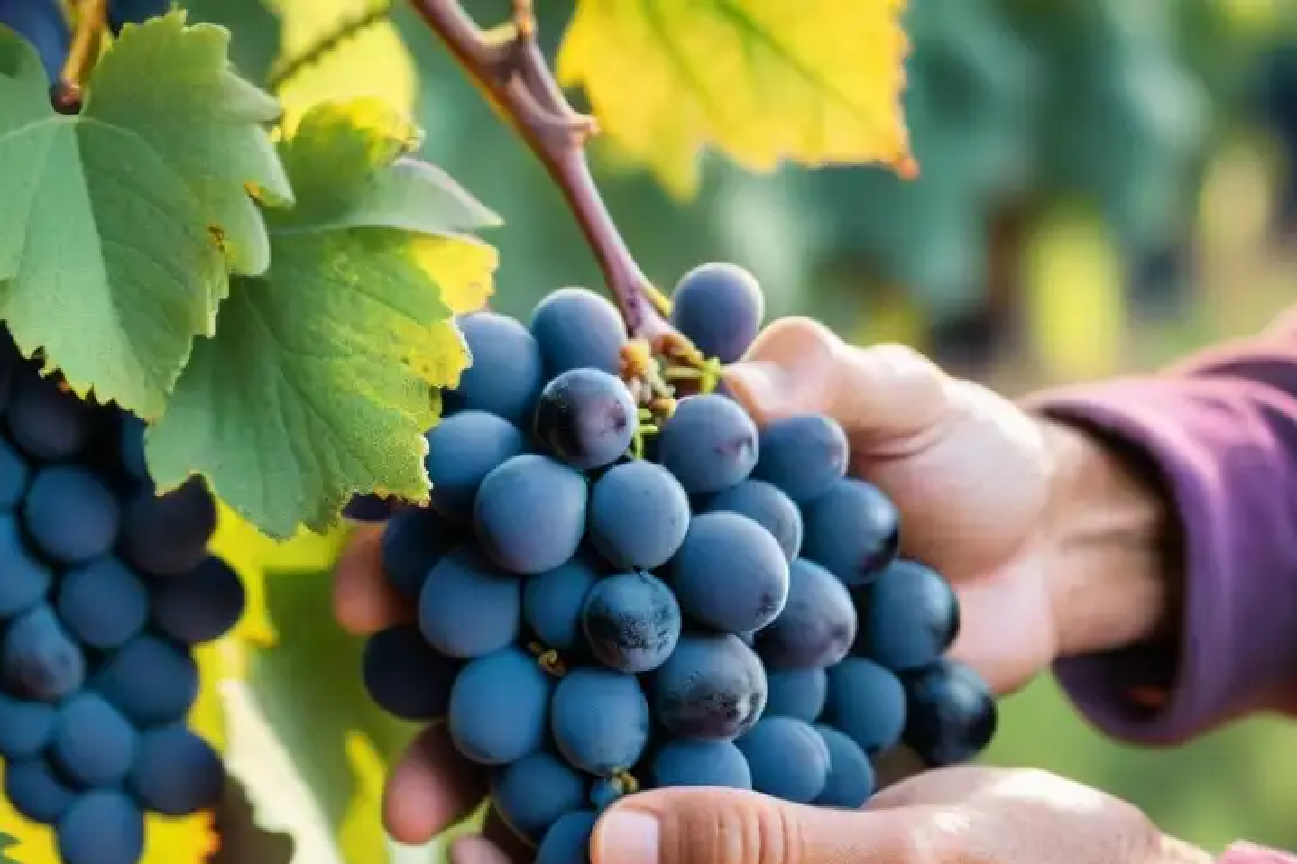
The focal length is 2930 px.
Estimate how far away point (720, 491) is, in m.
0.537
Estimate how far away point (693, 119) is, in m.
0.592
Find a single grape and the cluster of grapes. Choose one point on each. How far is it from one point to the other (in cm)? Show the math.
Single grape: at (729, 574), depth ≈ 52.5 cm
Cluster of grapes: at (35, 551), depth ≈ 54.2 cm
Difference in the image plane ≈ 12.7 cm
Depth difference = 54.2 - 52.5 = 1.7 cm
Distance = √(difference in the image plane² + depth difference²) = √(12.7² + 1.7²) = 12.8 cm
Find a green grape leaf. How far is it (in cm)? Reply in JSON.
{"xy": [329, 332], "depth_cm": 50.2}
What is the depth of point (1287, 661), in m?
0.807
